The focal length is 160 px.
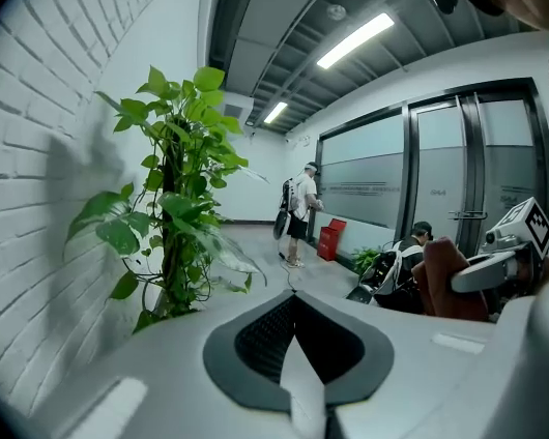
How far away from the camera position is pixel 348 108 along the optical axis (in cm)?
251.0

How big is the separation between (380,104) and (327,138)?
1.440m

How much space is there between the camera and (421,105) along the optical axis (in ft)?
4.118

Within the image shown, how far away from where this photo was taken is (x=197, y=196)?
1.869 feet

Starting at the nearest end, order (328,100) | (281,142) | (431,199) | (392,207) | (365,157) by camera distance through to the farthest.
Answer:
(431,199) < (392,207) < (365,157) < (328,100) < (281,142)

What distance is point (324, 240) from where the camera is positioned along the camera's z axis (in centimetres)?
289.6

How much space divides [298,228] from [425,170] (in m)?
1.963

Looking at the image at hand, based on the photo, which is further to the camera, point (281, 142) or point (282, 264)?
point (281, 142)

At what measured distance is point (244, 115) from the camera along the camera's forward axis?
312.9 centimetres

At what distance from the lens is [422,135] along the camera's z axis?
1353 millimetres

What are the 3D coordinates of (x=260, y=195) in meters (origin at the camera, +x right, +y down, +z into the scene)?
(-0.442, -0.757, 4.842)

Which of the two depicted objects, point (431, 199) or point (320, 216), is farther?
point (320, 216)

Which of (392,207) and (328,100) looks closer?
(392,207)

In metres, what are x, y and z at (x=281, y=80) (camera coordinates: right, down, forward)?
(0.058, -2.877, 2.575)

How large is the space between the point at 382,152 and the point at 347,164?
767 millimetres

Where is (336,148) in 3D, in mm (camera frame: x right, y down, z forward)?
(1279, -1513, 2955)

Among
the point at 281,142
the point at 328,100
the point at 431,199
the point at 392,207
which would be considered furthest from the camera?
the point at 281,142

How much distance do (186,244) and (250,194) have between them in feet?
13.969

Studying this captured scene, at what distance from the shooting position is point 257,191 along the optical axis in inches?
189.64

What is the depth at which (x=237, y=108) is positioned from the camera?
2841 millimetres

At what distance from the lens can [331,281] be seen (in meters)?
2.026

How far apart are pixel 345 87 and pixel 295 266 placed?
361.0 centimetres

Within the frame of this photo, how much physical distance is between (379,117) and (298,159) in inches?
101.03
